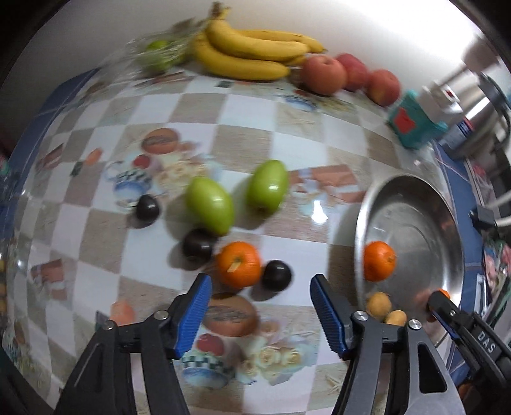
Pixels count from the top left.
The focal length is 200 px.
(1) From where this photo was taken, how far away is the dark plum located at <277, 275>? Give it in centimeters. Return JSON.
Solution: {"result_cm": 15.0}
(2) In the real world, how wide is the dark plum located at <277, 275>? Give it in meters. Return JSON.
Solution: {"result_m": 0.025}
